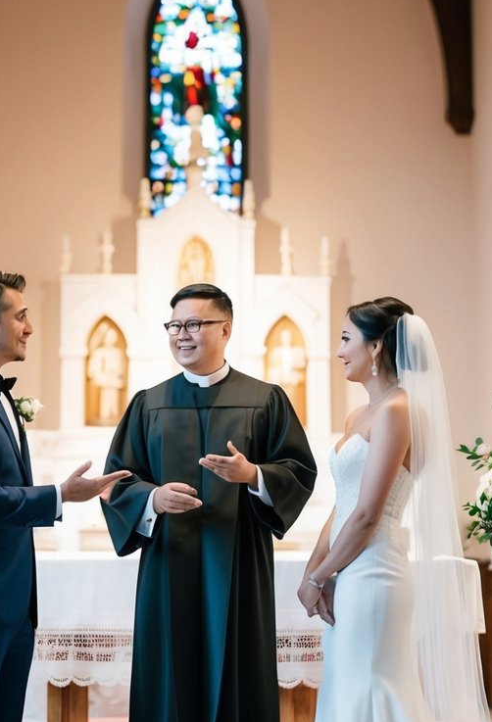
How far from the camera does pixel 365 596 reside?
4.27 metres

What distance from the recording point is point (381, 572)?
428cm

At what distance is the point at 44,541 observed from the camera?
32.0ft

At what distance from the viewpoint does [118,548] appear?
14.9ft

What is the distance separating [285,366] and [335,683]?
6020 mm

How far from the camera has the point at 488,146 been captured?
10.6 metres

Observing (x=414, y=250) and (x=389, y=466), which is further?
(x=414, y=250)

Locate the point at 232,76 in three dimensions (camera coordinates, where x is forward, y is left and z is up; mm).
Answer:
(11469, 105, 2246)

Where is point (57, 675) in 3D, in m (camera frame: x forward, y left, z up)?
(5.78, 0.75, -1.26)

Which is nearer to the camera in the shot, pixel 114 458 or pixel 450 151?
pixel 114 458

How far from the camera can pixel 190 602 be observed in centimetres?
449

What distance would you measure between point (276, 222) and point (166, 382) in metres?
6.40

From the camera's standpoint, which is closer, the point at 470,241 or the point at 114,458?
the point at 114,458

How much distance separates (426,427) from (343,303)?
21.7ft

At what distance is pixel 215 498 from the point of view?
4.55m

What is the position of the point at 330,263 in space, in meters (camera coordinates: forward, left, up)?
(10.91, -0.64, 0.74)

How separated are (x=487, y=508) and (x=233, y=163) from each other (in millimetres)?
5909

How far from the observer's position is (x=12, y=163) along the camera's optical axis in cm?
1097

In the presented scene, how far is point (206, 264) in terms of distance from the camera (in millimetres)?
10389

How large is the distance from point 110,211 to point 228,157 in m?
1.06

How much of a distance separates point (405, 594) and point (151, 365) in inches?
239
